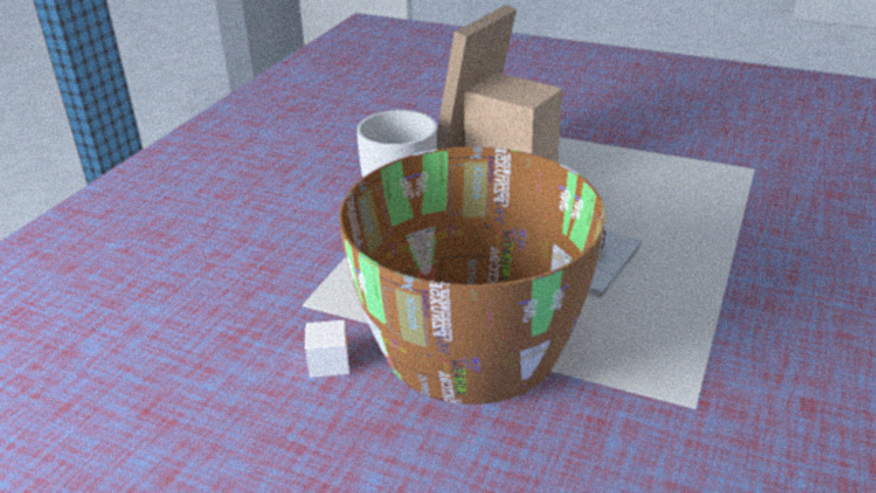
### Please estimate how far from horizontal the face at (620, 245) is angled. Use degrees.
0

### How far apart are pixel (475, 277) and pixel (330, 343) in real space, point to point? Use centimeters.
16.9

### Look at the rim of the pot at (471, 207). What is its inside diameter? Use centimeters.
20.7

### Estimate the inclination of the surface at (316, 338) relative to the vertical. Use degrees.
90

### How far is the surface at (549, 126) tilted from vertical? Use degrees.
0

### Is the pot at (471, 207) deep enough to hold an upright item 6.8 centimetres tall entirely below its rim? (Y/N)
Y

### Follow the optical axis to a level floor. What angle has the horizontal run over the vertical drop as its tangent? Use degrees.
56

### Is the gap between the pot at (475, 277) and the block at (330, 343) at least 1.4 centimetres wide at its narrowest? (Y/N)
Y

